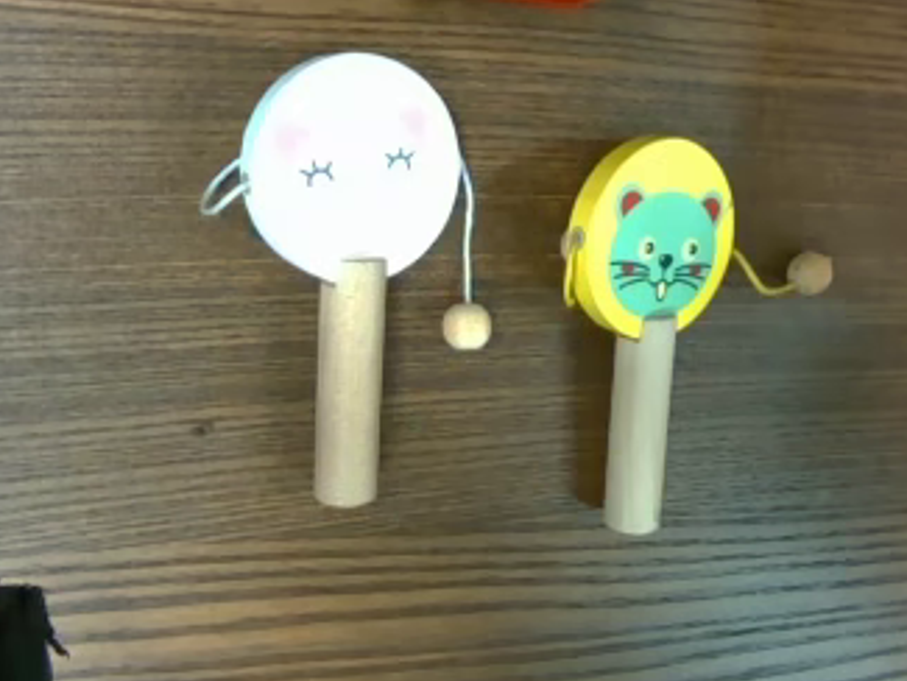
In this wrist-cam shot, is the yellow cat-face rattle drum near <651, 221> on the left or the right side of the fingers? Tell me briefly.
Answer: Relative to the gripper, the yellow cat-face rattle drum near <651, 221> is on the right.
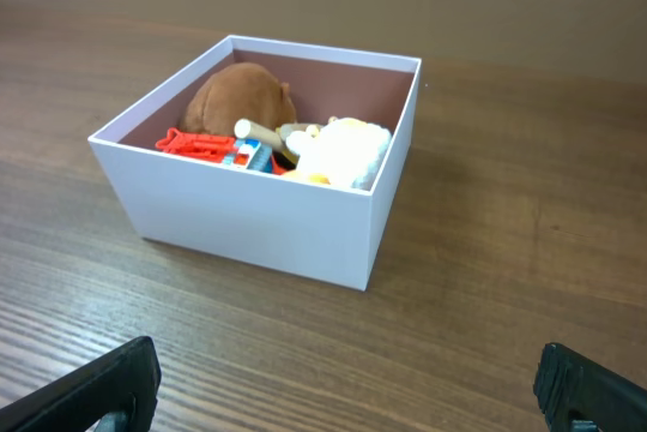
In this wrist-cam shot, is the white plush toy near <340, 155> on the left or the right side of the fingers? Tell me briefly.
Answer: Relative to the gripper, the white plush toy near <340, 155> is on the left.
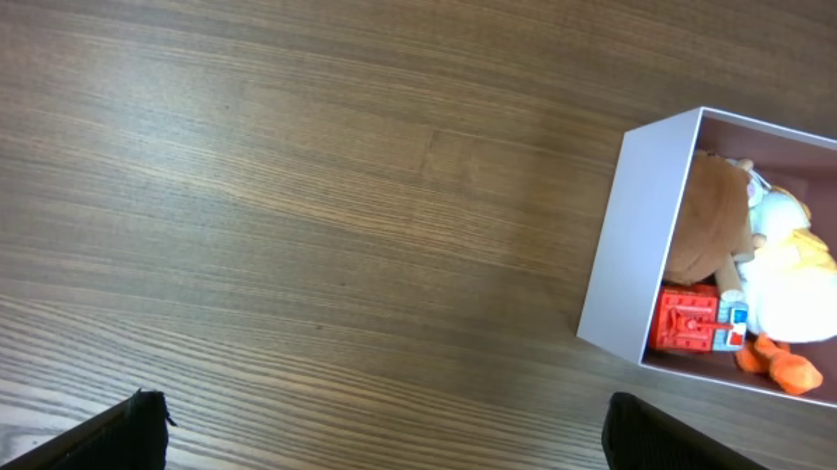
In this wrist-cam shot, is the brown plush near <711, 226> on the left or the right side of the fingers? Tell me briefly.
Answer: Relative to the gripper, the brown plush near <711, 226> is on the right.
